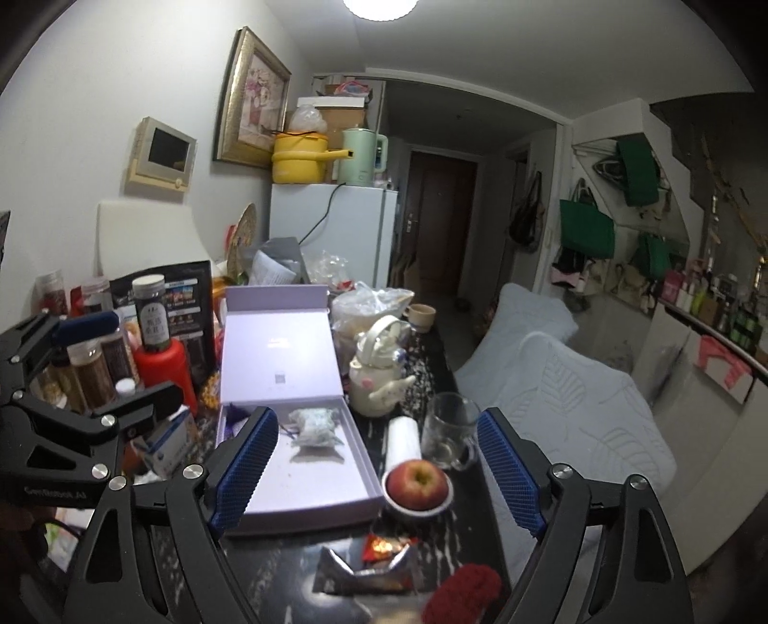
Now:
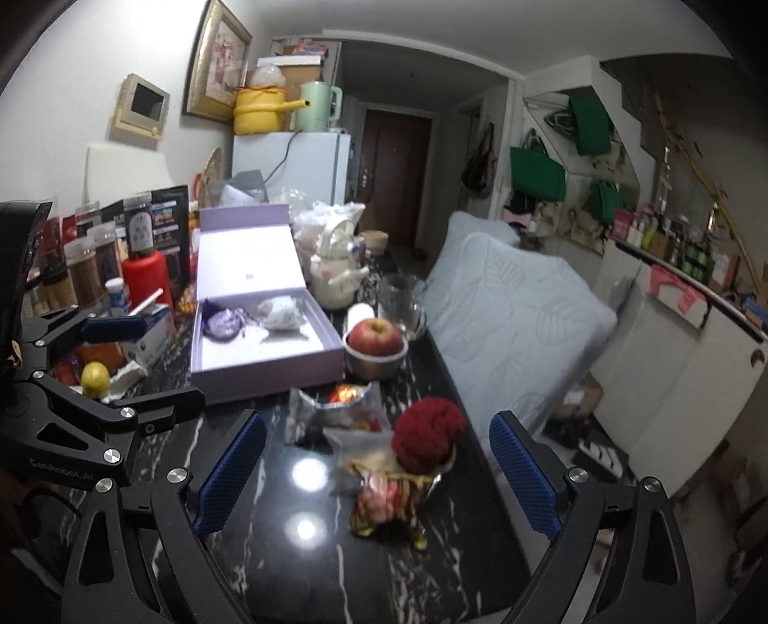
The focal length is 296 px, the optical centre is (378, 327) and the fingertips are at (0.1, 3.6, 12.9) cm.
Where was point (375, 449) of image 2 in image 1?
[405, 610]
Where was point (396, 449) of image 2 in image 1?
[426, 623]
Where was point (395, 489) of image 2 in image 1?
out of view
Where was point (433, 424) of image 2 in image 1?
[467, 601]
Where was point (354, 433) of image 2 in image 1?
[386, 599]
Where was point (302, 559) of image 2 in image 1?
out of view
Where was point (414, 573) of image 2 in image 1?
out of view
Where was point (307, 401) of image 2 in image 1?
[339, 563]
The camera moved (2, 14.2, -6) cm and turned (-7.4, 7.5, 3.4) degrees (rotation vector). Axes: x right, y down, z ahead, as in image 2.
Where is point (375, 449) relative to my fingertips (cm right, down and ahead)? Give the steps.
Same point in image 1: (405, 610)
Lens distortion: too large to triangulate
Depth ~ 30.5 cm
Right of the camera ~ -0.3 cm
Down from the camera ~ 13.3 cm
From the fingertips = (right, down, depth) - fingertips = (-0.3, 13.3, 30.5) - (0.1, 3.6, 12.9) = (-0.4, 9.7, 17.6) cm
Would closing now pinch that exact spot? no
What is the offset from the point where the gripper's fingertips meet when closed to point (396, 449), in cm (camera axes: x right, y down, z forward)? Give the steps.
Same point in image 1: (426, 623)
Lens distortion: too large to triangulate
Depth ~ 27.6 cm
Right of the camera ~ 1.8 cm
Down from the camera ~ 12.0 cm
From the fingertips = (right, down, depth) - fingertips = (1.8, 12.0, 27.6) - (0.1, 3.6, 12.9) = (1.7, 8.4, 14.7) cm
Would closing now pinch that exact spot? no
